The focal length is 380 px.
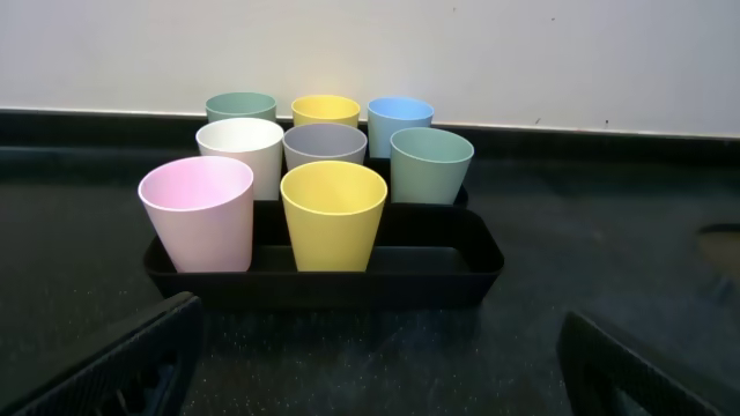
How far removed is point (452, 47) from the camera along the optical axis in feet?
1.448

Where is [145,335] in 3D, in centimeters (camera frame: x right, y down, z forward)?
(-4.4, 2.6, 7.5)

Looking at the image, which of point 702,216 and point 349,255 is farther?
point 702,216

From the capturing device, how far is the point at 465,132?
490 millimetres

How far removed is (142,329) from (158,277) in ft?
0.634

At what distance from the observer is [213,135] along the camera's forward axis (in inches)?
13.73

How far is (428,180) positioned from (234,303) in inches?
7.17

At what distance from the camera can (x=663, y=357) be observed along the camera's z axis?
6.9cm

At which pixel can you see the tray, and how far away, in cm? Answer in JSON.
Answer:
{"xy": [346, 277], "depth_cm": 26.1}

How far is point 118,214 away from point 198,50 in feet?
0.677

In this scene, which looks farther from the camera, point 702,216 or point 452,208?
point 702,216

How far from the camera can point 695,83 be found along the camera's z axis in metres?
0.495

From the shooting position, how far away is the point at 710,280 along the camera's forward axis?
34.3cm

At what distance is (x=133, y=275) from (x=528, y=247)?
353 mm

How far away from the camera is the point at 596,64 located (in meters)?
0.468

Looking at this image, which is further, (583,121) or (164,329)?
(583,121)

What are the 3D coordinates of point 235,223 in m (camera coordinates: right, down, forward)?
(-0.085, 0.010, 0.253)

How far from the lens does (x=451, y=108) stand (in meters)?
0.480
